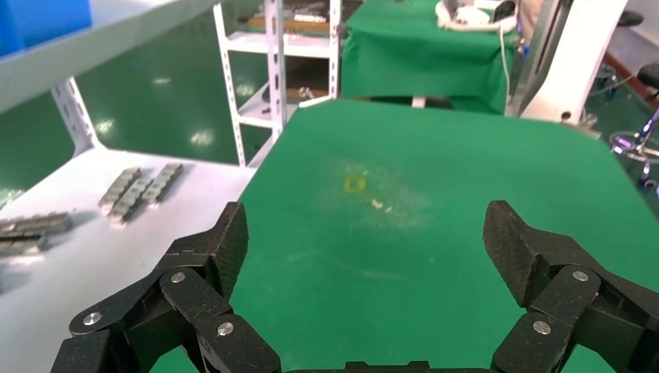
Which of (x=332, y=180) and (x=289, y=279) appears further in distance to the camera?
(x=332, y=180)

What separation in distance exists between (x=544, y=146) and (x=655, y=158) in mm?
3201

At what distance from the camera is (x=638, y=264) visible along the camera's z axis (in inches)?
20.91

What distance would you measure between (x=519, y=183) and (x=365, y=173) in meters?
0.28

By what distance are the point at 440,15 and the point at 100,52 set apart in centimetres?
177.6

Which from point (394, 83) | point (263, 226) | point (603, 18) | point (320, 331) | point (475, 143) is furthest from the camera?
point (603, 18)

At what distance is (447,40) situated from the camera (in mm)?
1626

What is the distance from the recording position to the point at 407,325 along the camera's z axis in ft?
1.47

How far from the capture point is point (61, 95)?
3.201 feet

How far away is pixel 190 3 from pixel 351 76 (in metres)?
1.47

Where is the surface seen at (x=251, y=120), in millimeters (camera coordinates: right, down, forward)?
(-512, -435, 2476)

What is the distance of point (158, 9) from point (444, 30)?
1.61 m

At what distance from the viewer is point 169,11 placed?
14.83 inches

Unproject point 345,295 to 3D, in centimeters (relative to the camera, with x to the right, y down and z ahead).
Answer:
(2.1, 14.0, 48.2)

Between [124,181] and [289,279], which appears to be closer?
[289,279]

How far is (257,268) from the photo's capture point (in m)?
0.52

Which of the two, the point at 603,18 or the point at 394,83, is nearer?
the point at 394,83

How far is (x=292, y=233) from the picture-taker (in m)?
0.57

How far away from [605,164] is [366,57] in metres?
1.21

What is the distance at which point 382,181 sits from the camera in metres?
0.68

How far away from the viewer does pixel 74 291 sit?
2.219ft

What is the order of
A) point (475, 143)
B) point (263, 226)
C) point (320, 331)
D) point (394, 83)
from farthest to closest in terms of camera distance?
point (394, 83) → point (475, 143) → point (263, 226) → point (320, 331)

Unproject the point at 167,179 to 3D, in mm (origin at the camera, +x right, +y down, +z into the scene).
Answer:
(-395, -17, 923)
